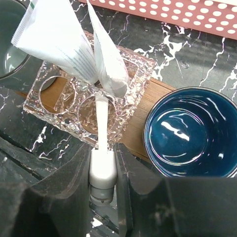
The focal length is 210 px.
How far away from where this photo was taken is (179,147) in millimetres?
276

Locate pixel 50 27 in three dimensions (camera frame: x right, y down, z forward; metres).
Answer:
(-0.042, -0.056, 0.131)

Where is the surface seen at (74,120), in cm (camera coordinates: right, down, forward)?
(-4.3, 0.2, 20.6)

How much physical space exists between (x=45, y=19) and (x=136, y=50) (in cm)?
20.4

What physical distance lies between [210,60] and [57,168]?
0.878 ft

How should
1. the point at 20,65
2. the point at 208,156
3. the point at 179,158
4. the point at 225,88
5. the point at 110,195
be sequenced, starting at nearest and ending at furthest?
the point at 110,195
the point at 20,65
the point at 208,156
the point at 179,158
the point at 225,88

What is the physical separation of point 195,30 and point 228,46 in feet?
0.166

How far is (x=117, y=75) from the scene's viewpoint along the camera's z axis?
0.440 feet

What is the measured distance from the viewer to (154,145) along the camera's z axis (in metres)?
0.280

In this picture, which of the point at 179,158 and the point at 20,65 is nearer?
the point at 20,65

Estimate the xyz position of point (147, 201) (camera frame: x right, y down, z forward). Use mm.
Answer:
(6, 17, 45)

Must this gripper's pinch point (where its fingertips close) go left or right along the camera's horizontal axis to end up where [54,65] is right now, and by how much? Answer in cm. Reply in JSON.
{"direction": "left", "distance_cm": 4.7}

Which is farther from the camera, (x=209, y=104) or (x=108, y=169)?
(x=209, y=104)

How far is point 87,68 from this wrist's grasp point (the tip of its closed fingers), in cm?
6.9

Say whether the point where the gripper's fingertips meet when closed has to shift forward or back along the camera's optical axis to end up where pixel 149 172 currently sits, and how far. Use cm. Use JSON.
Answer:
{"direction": "back", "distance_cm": 5.4}

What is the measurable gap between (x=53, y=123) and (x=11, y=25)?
0.144m

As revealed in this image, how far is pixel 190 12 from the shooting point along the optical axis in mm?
269

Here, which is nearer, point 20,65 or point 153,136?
point 20,65

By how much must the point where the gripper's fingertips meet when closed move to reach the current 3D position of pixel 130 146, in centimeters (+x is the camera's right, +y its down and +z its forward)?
(3.1, 1.8, 12.9)

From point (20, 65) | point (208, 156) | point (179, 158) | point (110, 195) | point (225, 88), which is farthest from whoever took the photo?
point (225, 88)

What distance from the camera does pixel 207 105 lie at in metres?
0.216

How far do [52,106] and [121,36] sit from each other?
168 millimetres

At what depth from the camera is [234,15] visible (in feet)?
0.816

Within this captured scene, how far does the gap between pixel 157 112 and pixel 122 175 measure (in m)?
0.137

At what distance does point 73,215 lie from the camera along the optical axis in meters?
0.053

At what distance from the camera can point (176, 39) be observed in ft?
1.023

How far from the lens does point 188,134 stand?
0.274 metres
